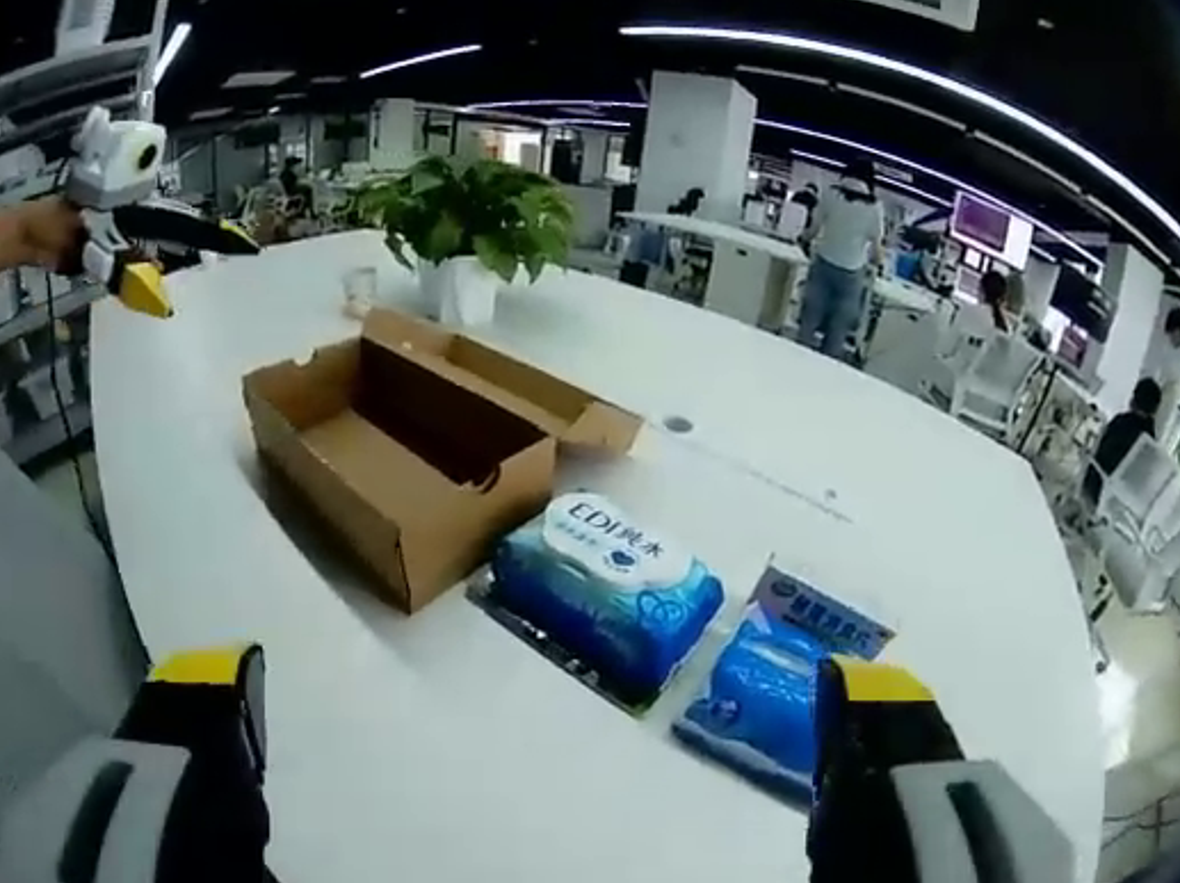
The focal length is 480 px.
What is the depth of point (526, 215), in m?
0.702
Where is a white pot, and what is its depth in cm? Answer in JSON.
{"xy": [457, 288], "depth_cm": 79.0}
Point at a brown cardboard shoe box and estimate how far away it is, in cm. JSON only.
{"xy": [416, 434], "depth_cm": 49.5}
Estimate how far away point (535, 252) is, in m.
0.792
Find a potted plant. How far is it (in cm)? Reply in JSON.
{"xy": [482, 220], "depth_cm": 71.7}
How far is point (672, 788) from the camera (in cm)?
22.3
